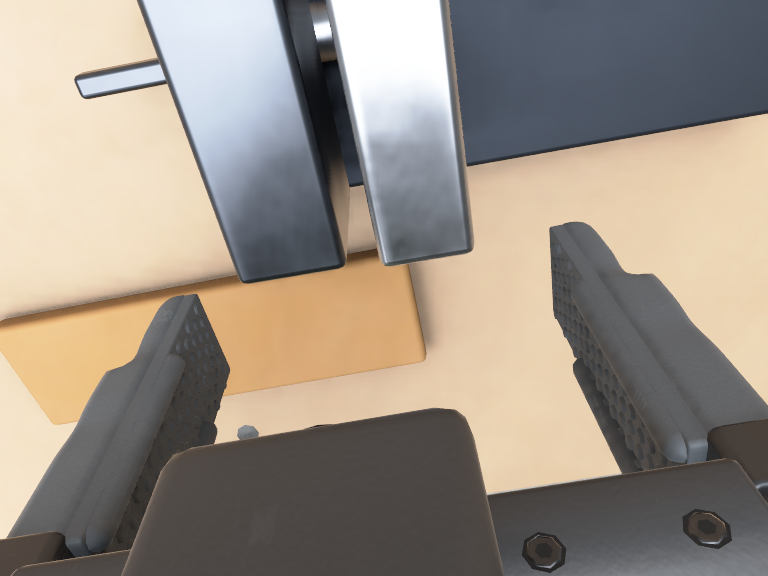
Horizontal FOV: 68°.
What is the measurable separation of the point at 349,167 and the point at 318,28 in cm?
6.1

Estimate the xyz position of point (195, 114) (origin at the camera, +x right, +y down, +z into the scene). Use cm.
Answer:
(-5.0, -4.6, 15.0)

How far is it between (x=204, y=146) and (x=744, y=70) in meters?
0.209

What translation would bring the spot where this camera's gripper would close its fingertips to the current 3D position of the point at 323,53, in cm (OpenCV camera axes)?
(-2.0, -8.6, 4.0)

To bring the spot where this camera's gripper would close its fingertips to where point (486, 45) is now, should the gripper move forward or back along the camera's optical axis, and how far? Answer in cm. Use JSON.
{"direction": "forward", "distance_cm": 5.8}

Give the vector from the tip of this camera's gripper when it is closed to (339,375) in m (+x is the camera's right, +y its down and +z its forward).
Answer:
(-0.023, 0.044, 0.154)

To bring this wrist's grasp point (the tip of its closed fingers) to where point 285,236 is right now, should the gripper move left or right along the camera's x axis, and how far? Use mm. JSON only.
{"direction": "left", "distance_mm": 28}

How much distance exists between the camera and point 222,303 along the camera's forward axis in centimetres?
28.5

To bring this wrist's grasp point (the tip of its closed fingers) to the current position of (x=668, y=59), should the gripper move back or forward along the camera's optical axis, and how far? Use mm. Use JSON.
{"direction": "forward", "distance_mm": 63}

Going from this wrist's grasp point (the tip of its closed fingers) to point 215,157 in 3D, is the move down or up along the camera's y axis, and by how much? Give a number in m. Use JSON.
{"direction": "up", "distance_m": 0.040}

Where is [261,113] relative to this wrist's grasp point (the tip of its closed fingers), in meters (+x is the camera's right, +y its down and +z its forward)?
(-0.031, -0.050, -0.008)

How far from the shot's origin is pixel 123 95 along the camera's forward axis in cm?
24.4

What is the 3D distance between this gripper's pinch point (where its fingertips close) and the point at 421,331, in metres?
0.146

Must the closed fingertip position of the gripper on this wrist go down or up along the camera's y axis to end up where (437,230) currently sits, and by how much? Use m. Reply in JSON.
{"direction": "up", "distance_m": 0.020}

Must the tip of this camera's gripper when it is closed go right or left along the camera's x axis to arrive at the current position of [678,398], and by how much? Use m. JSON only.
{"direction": "right", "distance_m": 0.049}

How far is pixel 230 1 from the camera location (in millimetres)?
136

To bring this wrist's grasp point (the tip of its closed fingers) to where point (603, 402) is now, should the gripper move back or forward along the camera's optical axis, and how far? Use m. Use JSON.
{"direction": "back", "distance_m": 0.035}

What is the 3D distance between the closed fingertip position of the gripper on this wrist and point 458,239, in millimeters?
29

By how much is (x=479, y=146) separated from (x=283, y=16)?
0.387 feet

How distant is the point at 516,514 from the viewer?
0.068 m
